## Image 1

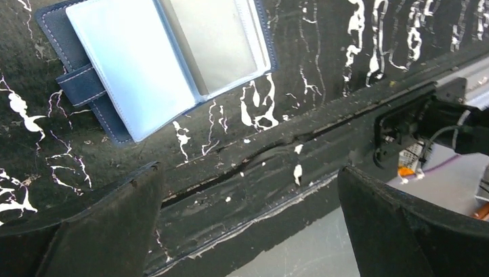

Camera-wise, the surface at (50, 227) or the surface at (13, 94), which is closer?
the surface at (50, 227)
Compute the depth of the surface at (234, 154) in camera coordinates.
29.6cm
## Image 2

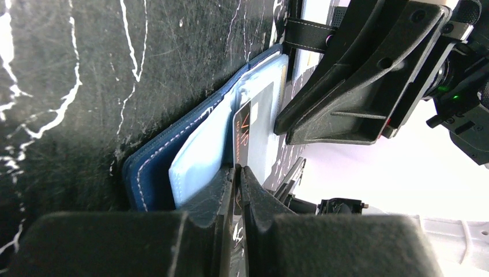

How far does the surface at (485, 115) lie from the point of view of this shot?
21.9cm
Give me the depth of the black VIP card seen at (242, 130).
13.1cm
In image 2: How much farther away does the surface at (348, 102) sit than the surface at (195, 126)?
7.8cm
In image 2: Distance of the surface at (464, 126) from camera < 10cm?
no
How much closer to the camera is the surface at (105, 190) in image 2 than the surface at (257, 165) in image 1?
24.4cm
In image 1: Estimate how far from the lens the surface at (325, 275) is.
43.9cm
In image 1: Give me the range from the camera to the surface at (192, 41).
22.1cm
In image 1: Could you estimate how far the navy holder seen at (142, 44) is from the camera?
20.4cm
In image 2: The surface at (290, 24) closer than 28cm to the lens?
yes
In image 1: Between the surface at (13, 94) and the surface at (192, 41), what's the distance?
12.4cm
